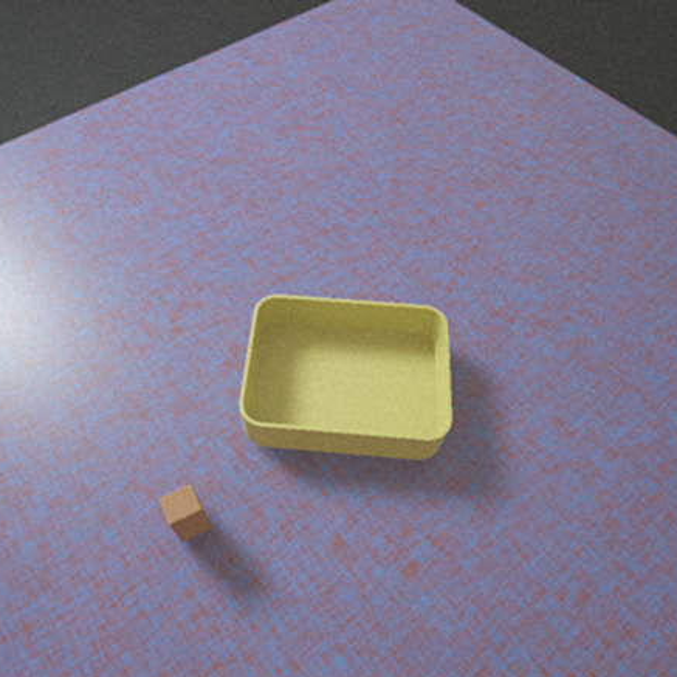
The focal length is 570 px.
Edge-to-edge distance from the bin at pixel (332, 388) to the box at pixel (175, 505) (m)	0.07 metres
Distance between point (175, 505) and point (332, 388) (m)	0.19 metres
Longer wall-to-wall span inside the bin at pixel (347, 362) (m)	0.18 metres
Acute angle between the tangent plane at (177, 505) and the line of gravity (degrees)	90 deg
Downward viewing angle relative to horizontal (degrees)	57 deg
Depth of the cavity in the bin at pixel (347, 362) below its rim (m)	0.04 metres
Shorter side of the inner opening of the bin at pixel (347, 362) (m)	0.14 metres
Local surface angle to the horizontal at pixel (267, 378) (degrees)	0 deg
